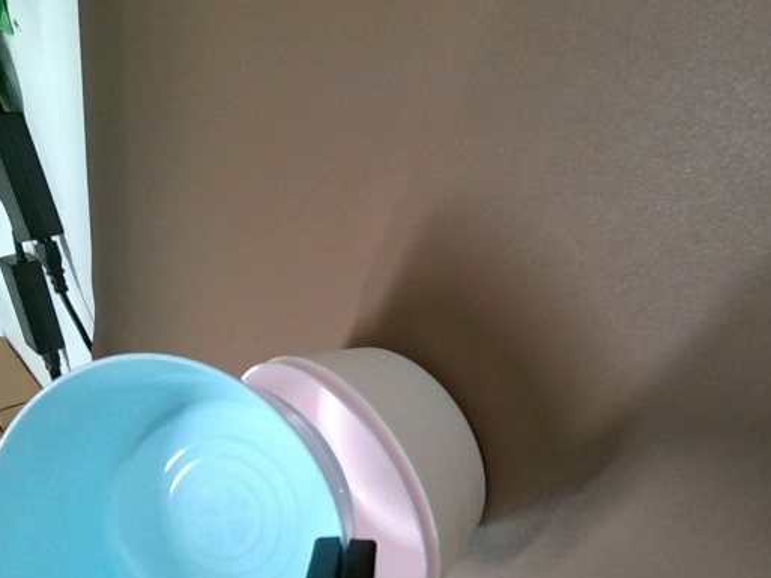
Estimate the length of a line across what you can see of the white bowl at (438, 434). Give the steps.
Physical span ≈ 9.2 cm
Opposite edges: (326, 354), (456, 558)
Span in pixels = √((456 − 326)² + (558 − 354)²) = 242 px
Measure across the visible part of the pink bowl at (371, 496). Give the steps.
Physical span ≈ 9.2 cm
Opposite edges: (326, 354), (455, 559)
Span in pixels = √((455 − 326)² + (559 − 354)²) = 242 px
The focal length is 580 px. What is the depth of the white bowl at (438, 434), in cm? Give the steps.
Depth = focal length × physical span / span in pixels = 580 × 9.2 / 242 = 22.0 cm
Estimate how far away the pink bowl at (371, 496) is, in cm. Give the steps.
Depth = focal length × physical span / span in pixels = 580 × 9.2 / 242 = 22.0 cm
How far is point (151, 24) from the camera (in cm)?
31.7
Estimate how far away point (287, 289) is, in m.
0.307
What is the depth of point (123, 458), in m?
0.206
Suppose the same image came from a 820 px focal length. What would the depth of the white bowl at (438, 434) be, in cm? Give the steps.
Depth = focal length × physical span / span in pixels = 820 × 9.2 / 242 = 31.2 cm
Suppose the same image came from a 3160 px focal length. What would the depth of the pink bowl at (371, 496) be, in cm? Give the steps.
Depth = focal length × physical span / span in pixels = 3160 × 9.2 / 242 = 120.1 cm
